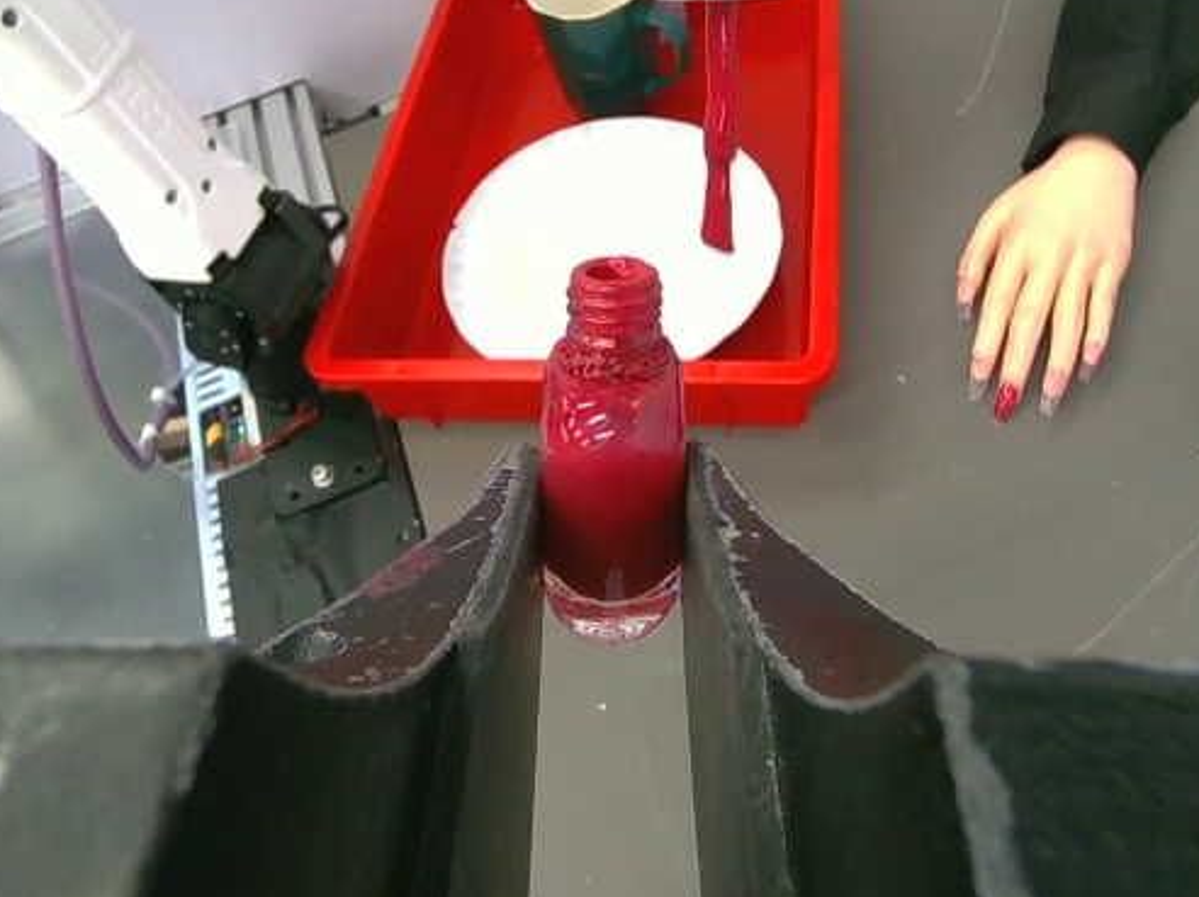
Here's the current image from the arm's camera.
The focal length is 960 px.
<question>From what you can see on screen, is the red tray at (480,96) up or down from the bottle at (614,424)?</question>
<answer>up</answer>
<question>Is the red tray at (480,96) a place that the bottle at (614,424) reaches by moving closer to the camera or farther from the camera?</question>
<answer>farther</answer>
